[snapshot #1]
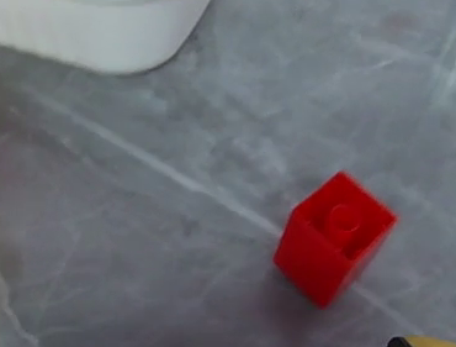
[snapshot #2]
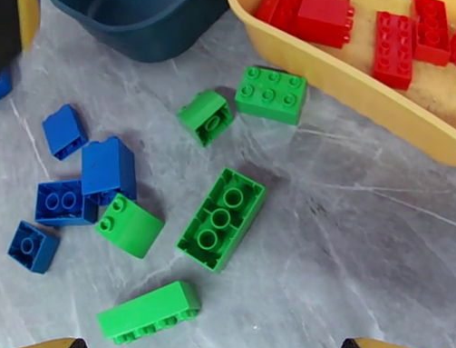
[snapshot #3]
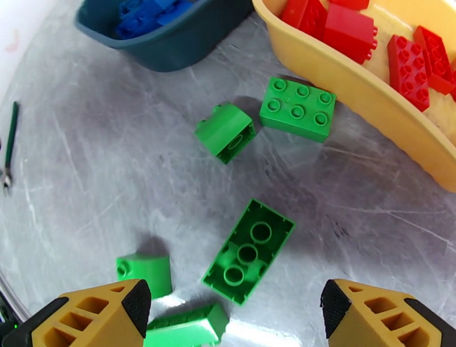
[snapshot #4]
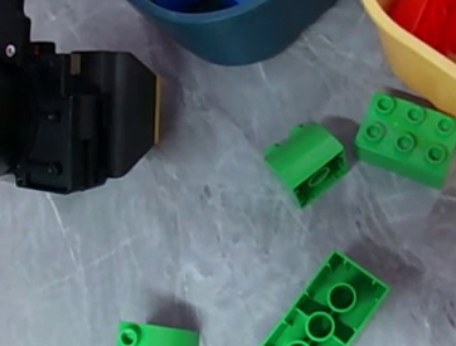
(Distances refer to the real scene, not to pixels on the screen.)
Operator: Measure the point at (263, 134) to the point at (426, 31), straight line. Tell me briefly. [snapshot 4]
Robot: About 10.3 cm.
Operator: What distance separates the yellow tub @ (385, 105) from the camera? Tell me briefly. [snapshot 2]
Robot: Roughly 22.9 cm.
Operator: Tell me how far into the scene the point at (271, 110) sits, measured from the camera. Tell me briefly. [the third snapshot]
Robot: Maybe 15.0 cm.
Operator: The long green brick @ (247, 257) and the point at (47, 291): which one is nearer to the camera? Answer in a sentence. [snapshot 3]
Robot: The long green brick @ (247, 257) is nearer.
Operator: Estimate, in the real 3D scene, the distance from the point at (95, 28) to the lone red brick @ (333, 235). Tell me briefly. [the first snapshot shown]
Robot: Best guess: 15.7 cm.
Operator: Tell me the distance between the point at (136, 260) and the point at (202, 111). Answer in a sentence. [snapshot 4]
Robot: My estimate is 9.2 cm.
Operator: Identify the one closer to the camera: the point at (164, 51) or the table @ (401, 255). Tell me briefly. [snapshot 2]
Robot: the table @ (401, 255)
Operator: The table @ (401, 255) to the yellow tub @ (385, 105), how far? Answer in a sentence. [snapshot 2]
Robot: They're about 10.2 cm apart.
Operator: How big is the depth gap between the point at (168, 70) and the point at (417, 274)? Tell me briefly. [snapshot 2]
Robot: 8.8 cm behind.
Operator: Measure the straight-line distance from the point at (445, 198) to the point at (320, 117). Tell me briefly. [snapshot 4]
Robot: About 7.9 cm.
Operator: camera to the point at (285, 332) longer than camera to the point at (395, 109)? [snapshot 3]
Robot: yes
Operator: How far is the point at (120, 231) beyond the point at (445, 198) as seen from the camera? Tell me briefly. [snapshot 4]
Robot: by 4.2 cm
